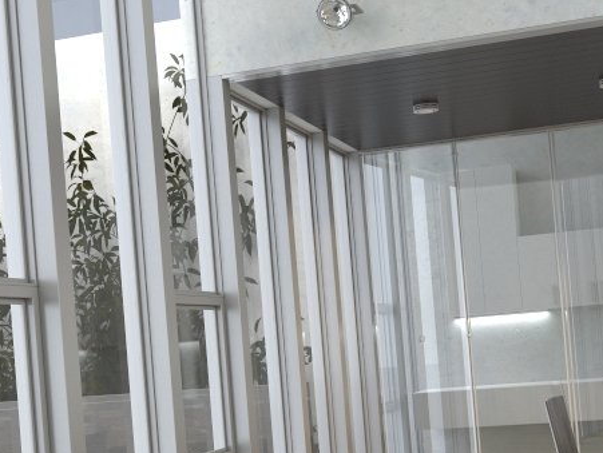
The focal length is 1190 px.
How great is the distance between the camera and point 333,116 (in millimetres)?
7230

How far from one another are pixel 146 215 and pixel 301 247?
8.01 feet

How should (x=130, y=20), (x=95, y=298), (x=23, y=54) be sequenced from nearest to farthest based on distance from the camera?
(x=23, y=54), (x=95, y=298), (x=130, y=20)

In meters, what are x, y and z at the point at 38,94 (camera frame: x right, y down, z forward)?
(-0.92, -0.46, 4.19)

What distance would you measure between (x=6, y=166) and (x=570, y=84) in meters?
3.80

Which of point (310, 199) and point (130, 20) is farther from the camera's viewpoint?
point (310, 199)

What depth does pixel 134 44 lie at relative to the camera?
201 inches

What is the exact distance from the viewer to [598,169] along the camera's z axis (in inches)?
319

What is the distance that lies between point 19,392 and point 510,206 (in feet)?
16.2

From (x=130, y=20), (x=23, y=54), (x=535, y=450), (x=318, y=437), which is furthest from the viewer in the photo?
(x=535, y=450)

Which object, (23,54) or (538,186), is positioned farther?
(538,186)

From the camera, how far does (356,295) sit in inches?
334

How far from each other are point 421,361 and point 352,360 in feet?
1.64

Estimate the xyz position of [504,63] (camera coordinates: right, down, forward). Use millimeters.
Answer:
(1043, -830, 6202)

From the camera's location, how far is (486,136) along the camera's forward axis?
832 cm

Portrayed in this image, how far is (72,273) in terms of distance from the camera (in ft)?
14.7

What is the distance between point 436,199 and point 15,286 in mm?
4807

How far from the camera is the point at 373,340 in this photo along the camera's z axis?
8453 mm

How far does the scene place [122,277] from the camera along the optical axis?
4874 millimetres

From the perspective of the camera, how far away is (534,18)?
5536 mm

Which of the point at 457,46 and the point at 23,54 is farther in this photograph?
the point at 457,46

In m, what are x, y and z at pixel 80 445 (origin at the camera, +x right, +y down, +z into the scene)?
(-0.78, 0.77, 4.12)

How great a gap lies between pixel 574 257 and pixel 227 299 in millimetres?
3165
